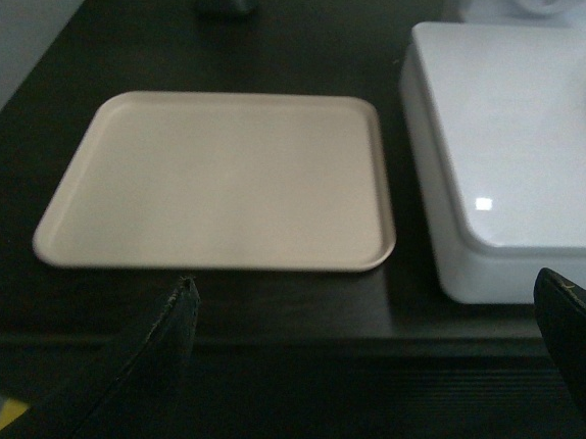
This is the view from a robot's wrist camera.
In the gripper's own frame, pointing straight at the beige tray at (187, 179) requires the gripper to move down.
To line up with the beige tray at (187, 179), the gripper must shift left.
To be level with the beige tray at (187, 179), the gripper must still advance 11.3 in.
